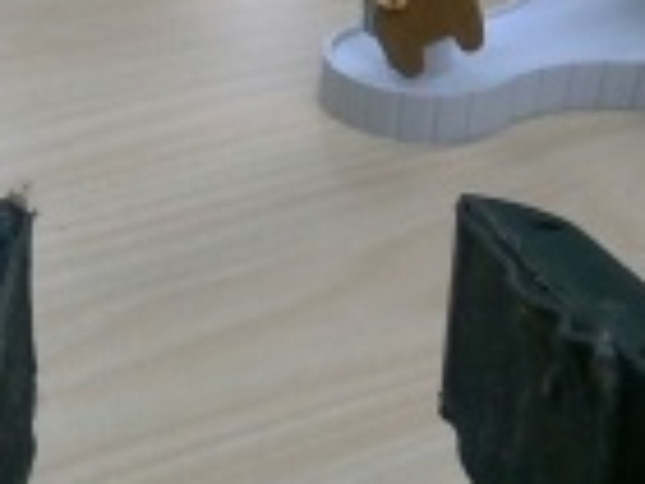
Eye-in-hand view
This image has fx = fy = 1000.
(1) Okay, the spot at (628, 200) versus the spot at (126, 394): which one's closer to the camera? Answer in a sentence.
Solution: Measured from the camera, the closer of the spot at (628, 200) and the spot at (126, 394) is the spot at (126, 394).
(2) How far does the camera sit from the spot at (241, 62)? Round it. Answer in a sentence.
Solution: Looking through the camera, the spot at (241, 62) is about 13 inches away.
(3) Camera-to-spot at (343, 57) range? Round it. Answer in a sentence.
Solution: The distance from the camera to the spot at (343, 57) is 12 inches.
